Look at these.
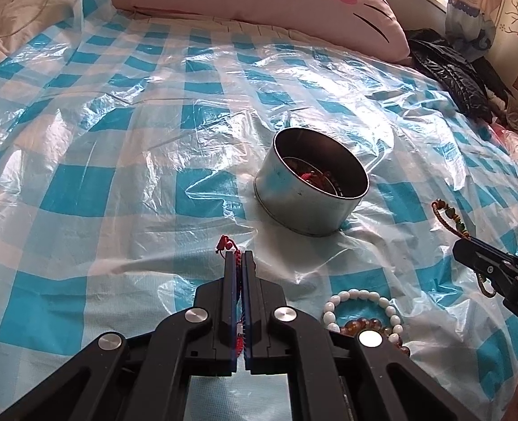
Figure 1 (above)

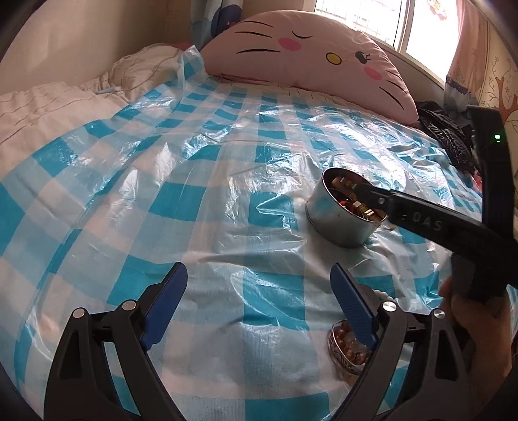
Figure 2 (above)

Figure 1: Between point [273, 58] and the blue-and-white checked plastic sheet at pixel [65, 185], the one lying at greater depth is point [273, 58].
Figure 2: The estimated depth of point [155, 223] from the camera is 19.1cm.
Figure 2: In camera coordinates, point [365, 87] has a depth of 65.7cm.
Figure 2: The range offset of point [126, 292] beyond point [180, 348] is 2.2cm.
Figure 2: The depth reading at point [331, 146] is 39.2cm.
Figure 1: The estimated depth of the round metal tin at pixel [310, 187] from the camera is 20.8cm.
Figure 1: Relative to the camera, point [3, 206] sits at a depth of 13.9cm.
